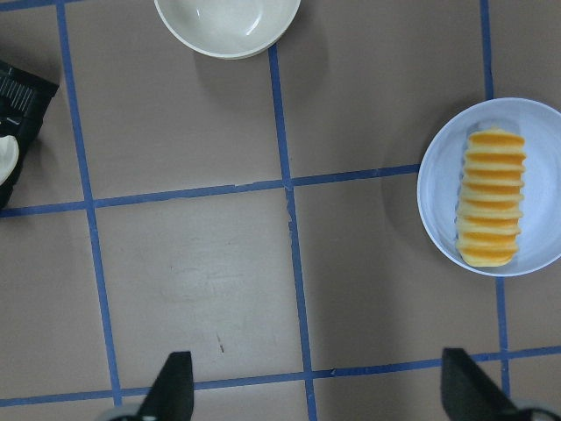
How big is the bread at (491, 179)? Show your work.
True size ≈ 14.8 cm
Edge pixels: (486, 266), (494, 129)
Size in pixels = sqrt((494 - 486)^2 + (266 - 129)^2) = 137 px
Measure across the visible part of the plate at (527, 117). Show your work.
True size ≈ 19.7 cm
Edge pixels: (489, 100), (489, 274)
Size in pixels = 274 - 100 = 174 px
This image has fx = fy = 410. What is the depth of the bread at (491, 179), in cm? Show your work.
Depth = focal length * true size / size in pixels = 410 * 14.8 / 137 = 44.3 cm
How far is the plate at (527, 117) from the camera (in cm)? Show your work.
Depth = focal length * true size / size in pixels = 410 * 19.7 / 174 = 46.4 cm
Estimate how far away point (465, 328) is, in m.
0.494
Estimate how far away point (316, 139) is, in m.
0.474
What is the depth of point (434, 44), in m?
0.462
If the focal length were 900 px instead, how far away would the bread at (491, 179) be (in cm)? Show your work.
Depth = focal length * true size / size in pixels = 900 * 14.8 / 137 = 97.2 cm
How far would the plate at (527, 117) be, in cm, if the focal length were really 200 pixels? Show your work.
Depth = focal length * true size / size in pixels = 200 * 19.7 / 174 = 22.6 cm
